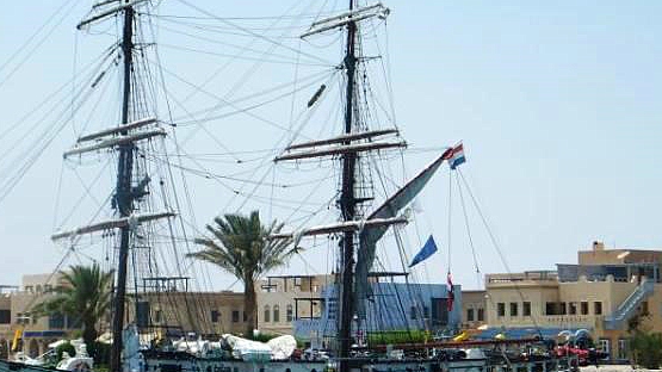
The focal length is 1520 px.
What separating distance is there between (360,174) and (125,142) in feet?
38.8

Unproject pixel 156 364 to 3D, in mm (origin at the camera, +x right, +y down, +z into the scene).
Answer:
(-7066, 7237, 61373)

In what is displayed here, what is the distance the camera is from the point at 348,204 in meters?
69.3

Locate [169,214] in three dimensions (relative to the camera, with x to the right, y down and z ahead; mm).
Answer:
(-6826, 1188, 64158)

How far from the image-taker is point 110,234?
64.1 m

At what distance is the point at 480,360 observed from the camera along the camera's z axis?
68463 millimetres

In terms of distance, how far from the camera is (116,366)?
6093cm

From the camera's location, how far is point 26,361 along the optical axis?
197 feet

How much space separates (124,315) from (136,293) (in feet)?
11.1

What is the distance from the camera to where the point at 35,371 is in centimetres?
5811

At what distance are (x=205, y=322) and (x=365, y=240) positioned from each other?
815 centimetres

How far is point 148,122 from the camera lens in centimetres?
6269

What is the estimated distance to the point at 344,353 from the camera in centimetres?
6669

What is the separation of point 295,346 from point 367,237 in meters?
6.57

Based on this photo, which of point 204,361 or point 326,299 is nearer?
point 204,361

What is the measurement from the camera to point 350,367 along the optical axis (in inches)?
2618

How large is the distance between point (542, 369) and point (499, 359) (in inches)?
111

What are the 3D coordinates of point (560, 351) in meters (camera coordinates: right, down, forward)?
(11.24, 8.11, 74.76)

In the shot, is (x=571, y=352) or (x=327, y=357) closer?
(x=327, y=357)

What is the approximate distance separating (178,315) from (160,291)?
6.23 feet
